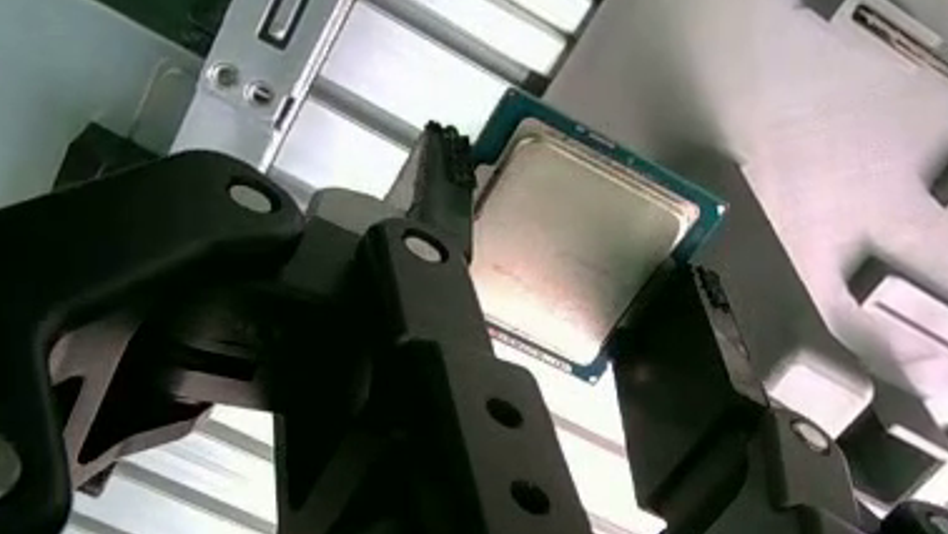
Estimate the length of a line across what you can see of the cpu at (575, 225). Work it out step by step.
Real size ≈ 3.3 cm
Endpoints: (512, 340), (618, 147)
Apparent size = √((618 − 512)² + (340 − 147)²) = 220 px
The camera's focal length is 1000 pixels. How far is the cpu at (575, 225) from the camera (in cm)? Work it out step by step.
Distance = focal length × real size ÷ apparent size = 1000 × 3.3 ÷ 220 = 15.0 cm
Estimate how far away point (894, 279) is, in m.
0.37
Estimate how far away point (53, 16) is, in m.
0.19
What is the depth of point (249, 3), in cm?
17.0
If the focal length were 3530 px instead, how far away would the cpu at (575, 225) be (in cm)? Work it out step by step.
Distance = focal length × real size ÷ apparent size = 3530 × 3.3 ÷ 220 = 53.0 cm
